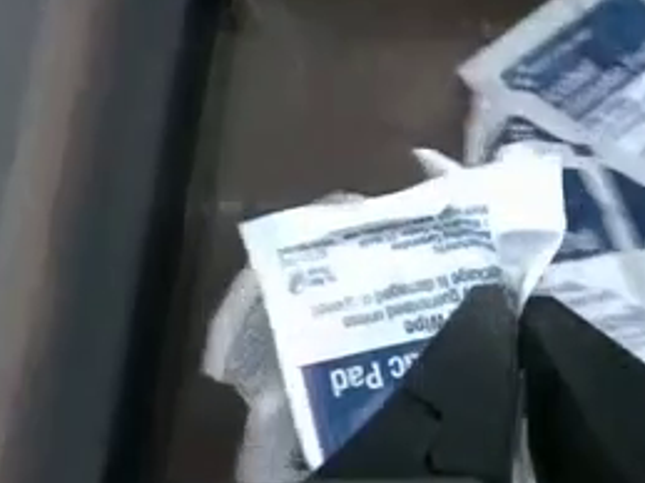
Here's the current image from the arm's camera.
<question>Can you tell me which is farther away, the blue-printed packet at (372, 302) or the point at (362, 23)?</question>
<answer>The point at (362, 23)</answer>
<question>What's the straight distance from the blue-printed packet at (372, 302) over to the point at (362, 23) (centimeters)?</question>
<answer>About 7.7 cm</answer>
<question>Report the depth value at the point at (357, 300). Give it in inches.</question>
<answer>About 5.2 in</answer>
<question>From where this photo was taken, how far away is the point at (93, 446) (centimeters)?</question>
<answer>About 15.7 cm</answer>
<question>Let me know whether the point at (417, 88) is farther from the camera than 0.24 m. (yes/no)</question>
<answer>No</answer>
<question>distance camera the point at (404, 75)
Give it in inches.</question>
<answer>About 7.0 in</answer>
